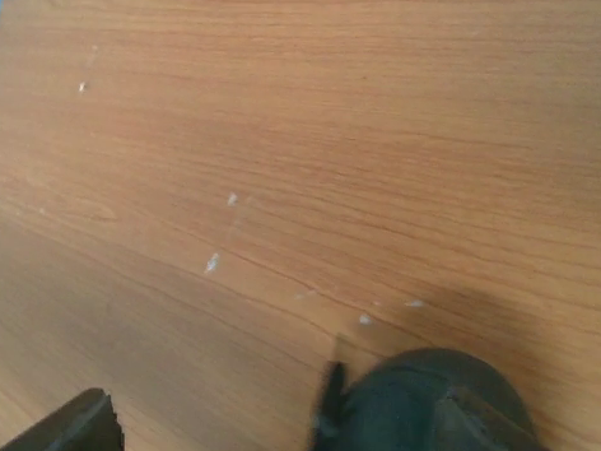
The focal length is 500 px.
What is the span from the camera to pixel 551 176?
0.195 metres

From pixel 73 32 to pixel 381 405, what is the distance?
41.0 centimetres

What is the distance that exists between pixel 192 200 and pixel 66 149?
16.5 cm

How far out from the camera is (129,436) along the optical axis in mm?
301

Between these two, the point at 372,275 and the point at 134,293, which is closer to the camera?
the point at 372,275

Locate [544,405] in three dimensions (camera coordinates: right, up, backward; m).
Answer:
(0.088, -0.065, -0.183)

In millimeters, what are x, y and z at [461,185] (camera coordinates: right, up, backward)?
(67, 17, -214)

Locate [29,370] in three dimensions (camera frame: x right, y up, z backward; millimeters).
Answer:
(-214, -114, -377)

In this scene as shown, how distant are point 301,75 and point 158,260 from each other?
143 millimetres

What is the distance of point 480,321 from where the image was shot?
7.87 inches

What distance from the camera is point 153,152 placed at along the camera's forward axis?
13.12 inches

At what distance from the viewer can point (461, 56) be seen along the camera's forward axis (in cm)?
22.3

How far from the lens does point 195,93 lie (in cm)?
31.9

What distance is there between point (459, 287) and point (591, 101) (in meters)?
0.085

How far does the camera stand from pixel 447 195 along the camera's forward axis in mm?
216

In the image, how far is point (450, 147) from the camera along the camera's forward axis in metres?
0.219

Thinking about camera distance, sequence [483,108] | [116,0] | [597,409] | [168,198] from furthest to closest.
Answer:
[116,0]
[168,198]
[483,108]
[597,409]

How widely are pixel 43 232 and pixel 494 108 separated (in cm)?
35.0

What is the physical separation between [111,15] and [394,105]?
0.898 ft

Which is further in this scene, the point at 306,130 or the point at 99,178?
the point at 99,178

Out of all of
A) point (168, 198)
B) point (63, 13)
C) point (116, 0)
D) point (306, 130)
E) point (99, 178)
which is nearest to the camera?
point (306, 130)

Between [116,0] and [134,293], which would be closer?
[134,293]

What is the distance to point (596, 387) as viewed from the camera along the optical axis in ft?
0.576
